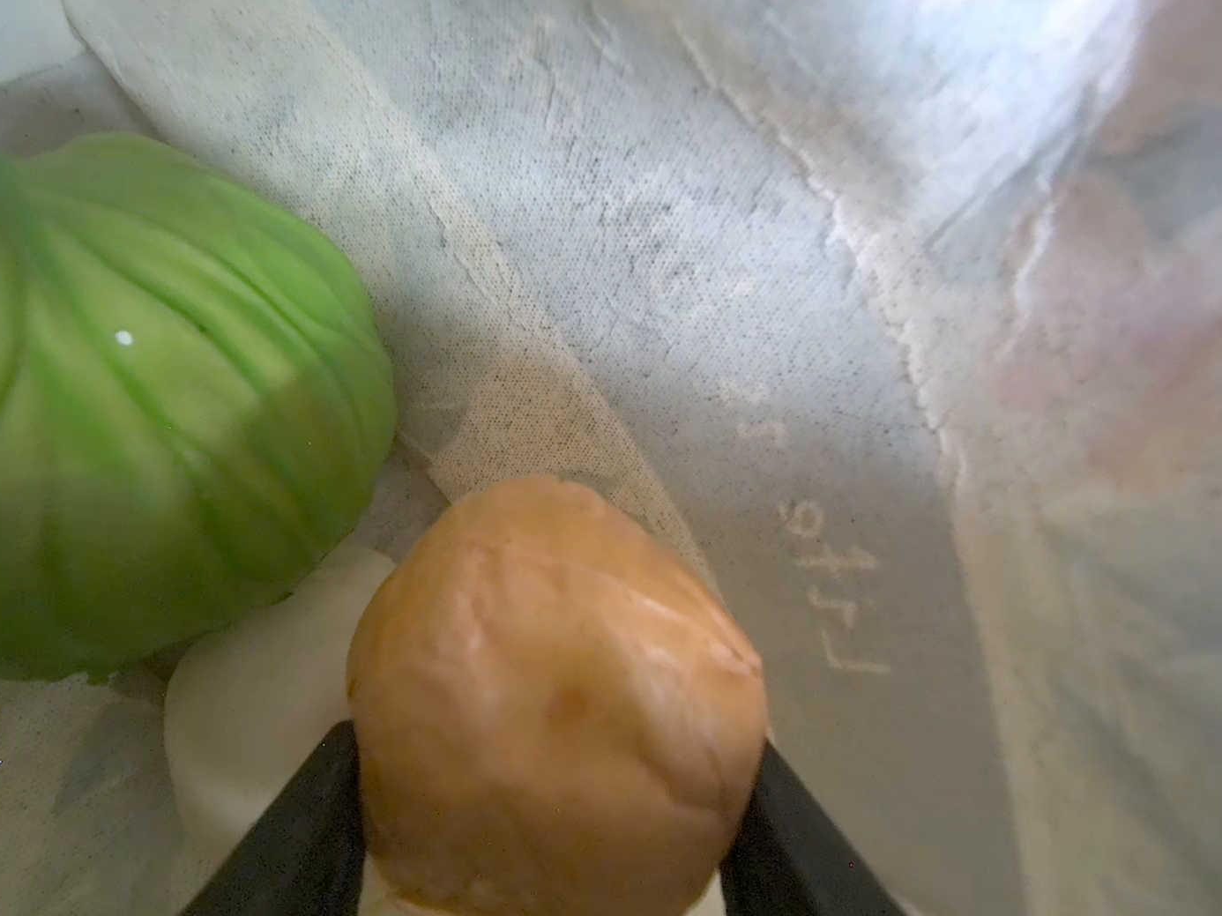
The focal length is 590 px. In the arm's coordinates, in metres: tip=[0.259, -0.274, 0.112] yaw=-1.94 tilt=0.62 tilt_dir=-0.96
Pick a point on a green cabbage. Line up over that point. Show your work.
Green cabbage: at (50, 427)
Spot straight below the gripper: (529, 759)
Error right in the image ≈ -0.064 m
Error up in the image ≈ 0.048 m
Image right, in the arm's axes = (cos(yaw), sin(yaw)) = (cos(-1.94), sin(-1.94)) = (-0.361, -0.933)
Image up, in the arm's axes = (-sin(yaw), cos(yaw)) = (0.933, -0.361)
Move = error right × image right + error up × image up = -0.064 × (-0.361, -0.933) + 0.048 × (0.933, -0.361) = (0.068, 0.042) m
New position = tip + move = (0.259, -0.274) + (0.068, 0.042) = (0.327, -0.232) m
Length of the move = √(0.068² + 0.042²) = 0.080 m
Lined up already (within 0.02 m)? 0.080 ≥ 0.02, so no
